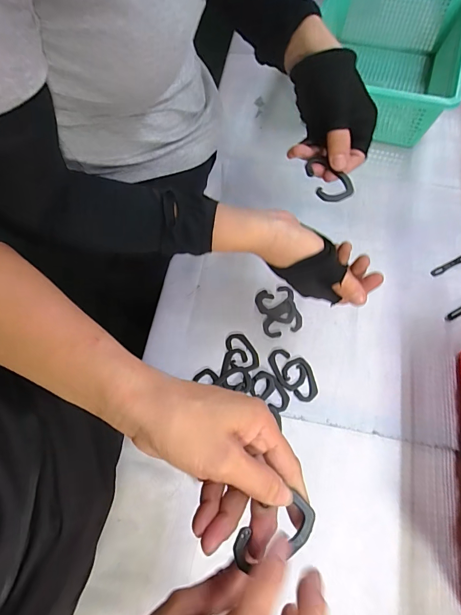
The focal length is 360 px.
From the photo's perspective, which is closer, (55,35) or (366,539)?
(55,35)

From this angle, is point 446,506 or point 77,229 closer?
point 77,229

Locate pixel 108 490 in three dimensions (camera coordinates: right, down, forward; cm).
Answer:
(-11.2, 16.8, 33.2)

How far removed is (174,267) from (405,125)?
0.430m

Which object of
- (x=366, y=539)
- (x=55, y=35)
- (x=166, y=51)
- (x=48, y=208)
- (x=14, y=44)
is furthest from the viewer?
(x=366, y=539)

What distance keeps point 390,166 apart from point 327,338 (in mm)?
336

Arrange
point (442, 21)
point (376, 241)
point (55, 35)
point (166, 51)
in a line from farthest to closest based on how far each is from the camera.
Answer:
point (442, 21) → point (376, 241) → point (166, 51) → point (55, 35)

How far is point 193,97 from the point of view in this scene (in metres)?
0.417

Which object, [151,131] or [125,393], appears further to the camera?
[151,131]

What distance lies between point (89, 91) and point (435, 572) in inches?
20.94

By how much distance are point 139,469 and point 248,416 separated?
0.265 meters

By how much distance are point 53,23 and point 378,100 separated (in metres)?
0.486

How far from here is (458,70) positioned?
1.826ft

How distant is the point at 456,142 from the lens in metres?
0.627

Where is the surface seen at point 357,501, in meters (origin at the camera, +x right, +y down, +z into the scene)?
(0.137, 0.208, 0.387)

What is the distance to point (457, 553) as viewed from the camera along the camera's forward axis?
36.4 centimetres

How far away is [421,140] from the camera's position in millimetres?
631

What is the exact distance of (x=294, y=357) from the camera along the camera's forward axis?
45.9 centimetres

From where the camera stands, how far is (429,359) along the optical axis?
0.452m

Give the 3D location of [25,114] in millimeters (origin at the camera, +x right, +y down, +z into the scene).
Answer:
(-123, -116, 218)

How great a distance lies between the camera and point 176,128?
0.402 meters

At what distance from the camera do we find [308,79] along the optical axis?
0.357 meters

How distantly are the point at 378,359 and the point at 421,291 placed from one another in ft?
0.397
